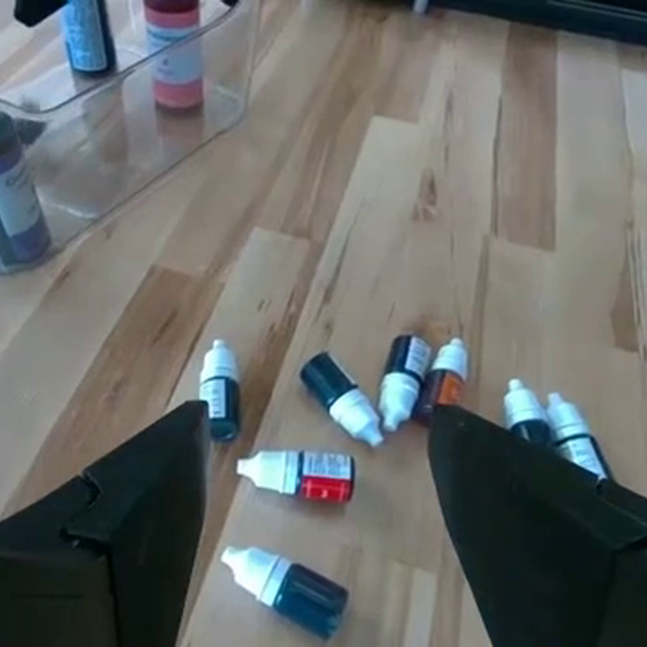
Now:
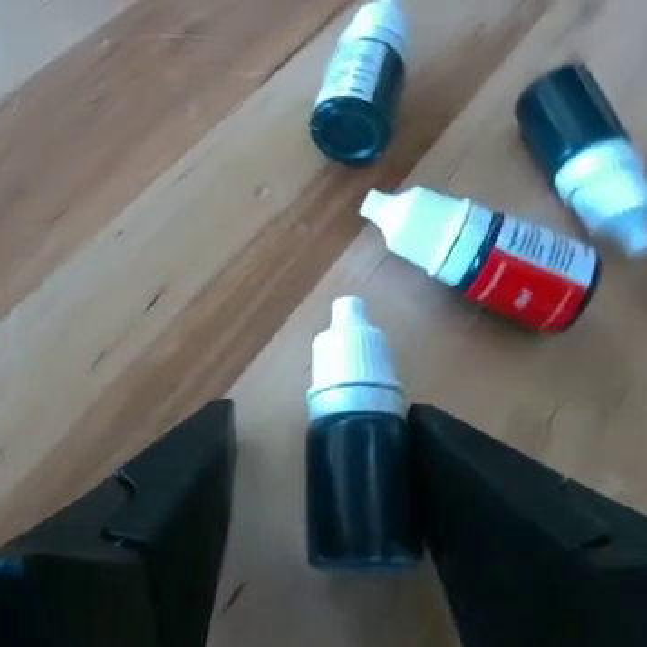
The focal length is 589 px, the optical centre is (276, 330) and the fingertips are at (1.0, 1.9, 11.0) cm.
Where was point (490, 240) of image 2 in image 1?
[300, 470]
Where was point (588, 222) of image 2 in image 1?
[350, 432]
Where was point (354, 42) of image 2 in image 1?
[207, 382]
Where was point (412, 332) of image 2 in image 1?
[280, 523]
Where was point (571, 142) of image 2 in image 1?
[330, 396]
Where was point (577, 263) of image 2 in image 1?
[342, 469]
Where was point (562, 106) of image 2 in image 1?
[321, 377]
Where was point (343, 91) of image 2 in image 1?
[210, 414]
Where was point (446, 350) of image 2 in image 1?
[300, 527]
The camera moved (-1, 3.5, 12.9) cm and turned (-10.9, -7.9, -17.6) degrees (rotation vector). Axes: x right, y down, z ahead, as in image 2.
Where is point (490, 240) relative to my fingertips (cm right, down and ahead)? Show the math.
Same point in image 1: (300, 470)
Lens distortion: small
Corrected for the turn = (300, 470) rotated by (10.9, 7.9, 17.6) degrees = (353, 371)
Shift in x = 353 − 490 = -137 px
Pixels from centre = 353 − 276 = 77 px
Depth = (focal length × move right − pixels from centre × move ahead) / shift = (589 × (-1) − 77 × 12.9) / (-137) = (-589 − 993.3) / (-137) = -1582.3 / (-137) = 11.5 cm
Right of the camera = (x − centre x) × depth / focal length = (490 − 276) × 11.5 / 589 = 4.2 cm
Down from the camera = (y − centre y) × depth / focal length = (240 − 330) × 11.5 / 589 = -1.8 cm
Offset = (right, down, depth) − fingertips = (4.2, -1.8, 11.5) − (1.0, 1.9, 11.0) = (3.2, -3.7, 0.5) cm
Would the fingertips close on that exact spot? no
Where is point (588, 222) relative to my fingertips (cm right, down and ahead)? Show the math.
Same point in image 1: (350, 432)
Lens distortion: small
Corrected for the turn = (350, 432) rotated by (10.9, 7.9, 17.6) degrees = (413, 352)
Shift in x = 413 − 588 = -175 px
Pixels from centre = 413 − 276 = 137 px
Depth = (focal length × move right − pixels from centre × move ahead) / shift = (589 × (-1) − 137 × 12.9) / (-175) = (-589 − 1767.3) / (-175) = -2356.3 / (-175) = 13.5 cm
Right of the camera = (x − centre x) × depth / focal length = (588 − 276) × 13.5 / 589 = 7.2 cm
Down from the camera = (y − centre y) × depth / focal length = (222 − 330) × 13.5 / 589 = -2.5 cm
Offset = (right, down, depth) − fingertips = (7.2, -2.5, 13.5) − (1.0, 1.9, 11.0) = (6.2, -4.4, 2.5) cm
Would the fingertips close on that exact spot? no
